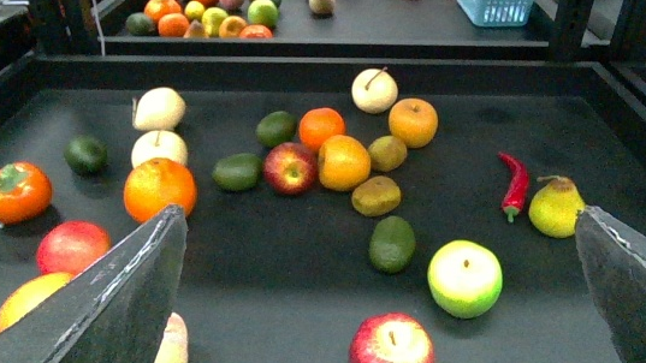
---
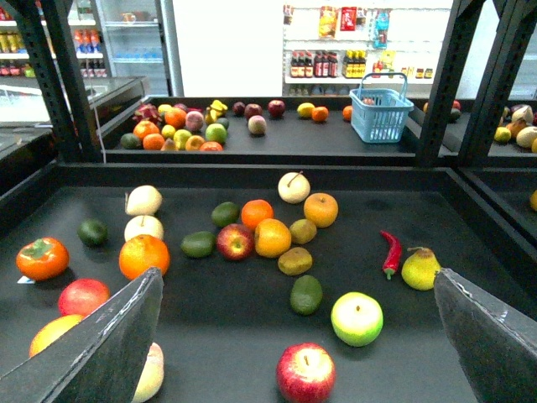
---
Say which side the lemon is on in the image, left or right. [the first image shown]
Right.

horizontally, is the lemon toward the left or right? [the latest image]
Right.

